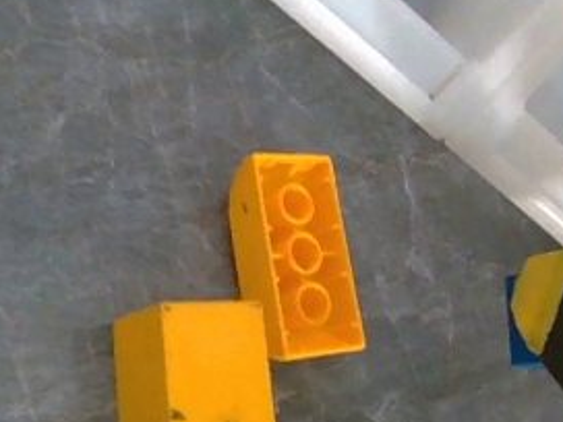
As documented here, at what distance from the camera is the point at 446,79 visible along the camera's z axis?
29.1 centimetres

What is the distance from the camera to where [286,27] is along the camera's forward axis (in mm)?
309

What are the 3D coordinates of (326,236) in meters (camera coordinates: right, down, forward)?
(0.015, 0.008, 0.268)

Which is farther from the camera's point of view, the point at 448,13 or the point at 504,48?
the point at 448,13

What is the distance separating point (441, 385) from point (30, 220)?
0.534 ft

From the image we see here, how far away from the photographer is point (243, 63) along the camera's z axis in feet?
0.957

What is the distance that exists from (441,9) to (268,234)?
5.86 inches

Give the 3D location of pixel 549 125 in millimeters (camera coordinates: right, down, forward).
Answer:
(128, -41, 387)

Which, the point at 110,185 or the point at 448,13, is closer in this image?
the point at 110,185

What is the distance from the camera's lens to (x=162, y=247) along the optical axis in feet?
0.832

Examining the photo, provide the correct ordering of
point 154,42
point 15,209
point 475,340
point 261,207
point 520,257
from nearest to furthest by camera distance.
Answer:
point 15,209
point 261,207
point 154,42
point 475,340
point 520,257

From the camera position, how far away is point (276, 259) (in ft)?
0.840

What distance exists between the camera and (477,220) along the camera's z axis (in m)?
0.341

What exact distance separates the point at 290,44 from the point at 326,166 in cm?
6.2

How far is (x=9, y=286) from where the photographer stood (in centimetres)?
22.3

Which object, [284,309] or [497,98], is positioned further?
[497,98]

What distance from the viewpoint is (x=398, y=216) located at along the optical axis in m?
0.316

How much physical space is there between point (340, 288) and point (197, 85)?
8.4 cm

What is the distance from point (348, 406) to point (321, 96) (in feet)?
0.375

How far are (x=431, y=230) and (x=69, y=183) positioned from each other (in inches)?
5.87

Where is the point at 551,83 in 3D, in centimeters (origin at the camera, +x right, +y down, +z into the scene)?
(13.3, -6.3, 39.6)

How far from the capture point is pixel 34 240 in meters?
0.230

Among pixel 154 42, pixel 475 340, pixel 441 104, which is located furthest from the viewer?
pixel 475 340
